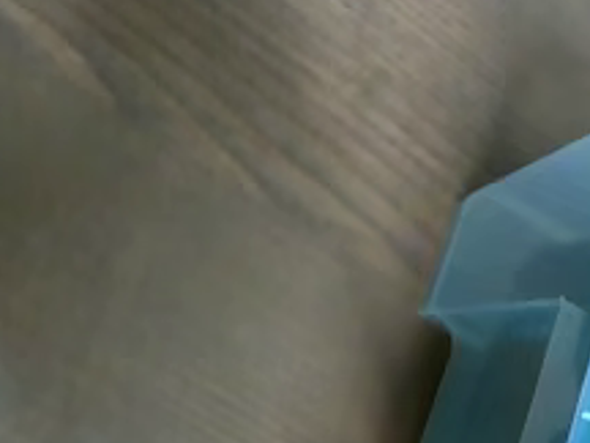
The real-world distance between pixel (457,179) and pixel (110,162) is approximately 16.4 cm.
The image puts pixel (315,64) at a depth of 39.8 cm.
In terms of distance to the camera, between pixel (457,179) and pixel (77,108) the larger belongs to pixel (457,179).
